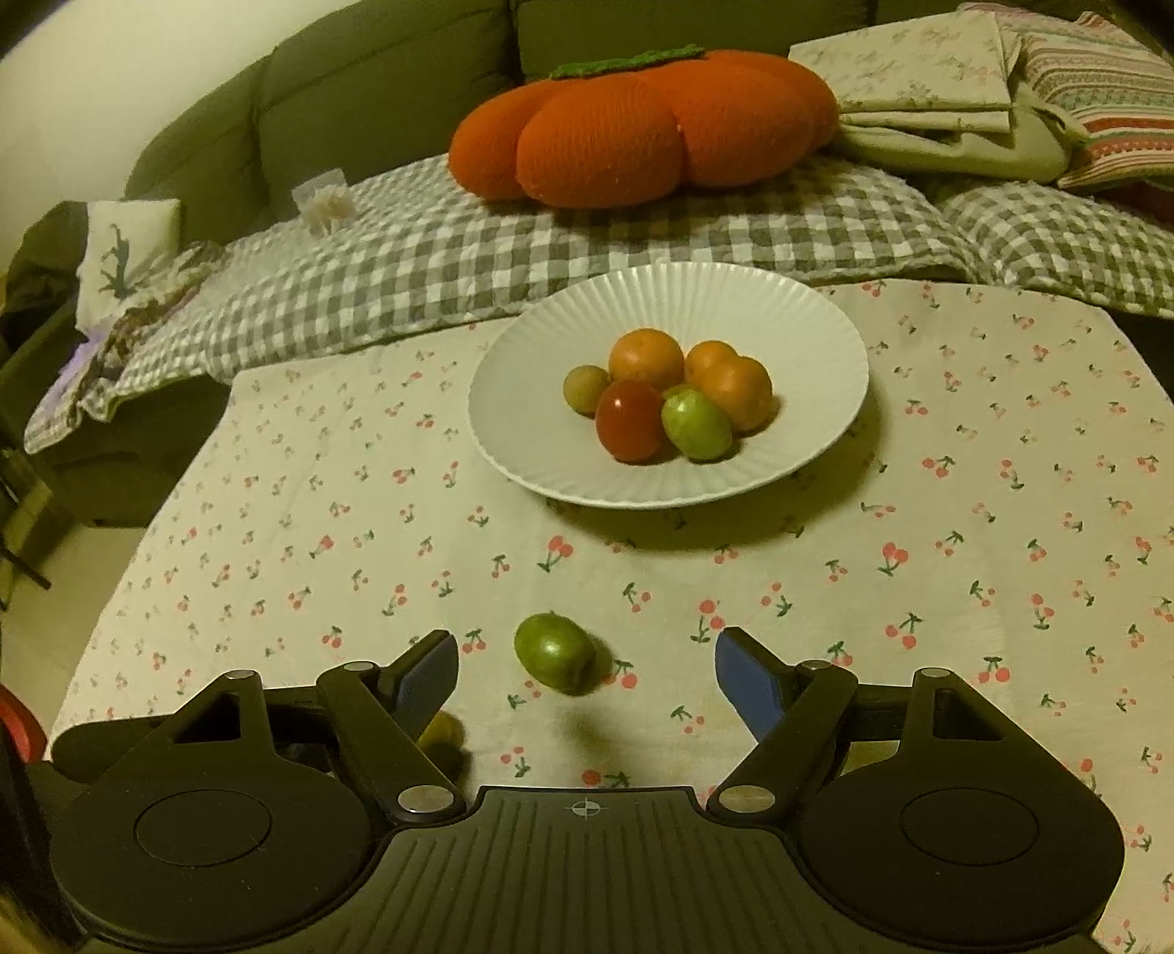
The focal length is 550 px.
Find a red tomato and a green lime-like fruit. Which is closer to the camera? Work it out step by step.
Red tomato: pixel (629, 428), depth ~ 24.6 cm
Green lime-like fruit: pixel (552, 647), depth ~ 20.2 cm
Comparison: 20.2 < 24.6
Answer: green lime-like fruit
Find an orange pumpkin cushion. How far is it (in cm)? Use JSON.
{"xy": [723, 117], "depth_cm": 31.2}
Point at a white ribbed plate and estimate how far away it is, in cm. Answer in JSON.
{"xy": [808, 346], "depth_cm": 27.6}
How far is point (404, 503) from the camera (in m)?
0.307
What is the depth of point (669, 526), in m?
0.253
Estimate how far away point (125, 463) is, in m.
0.717
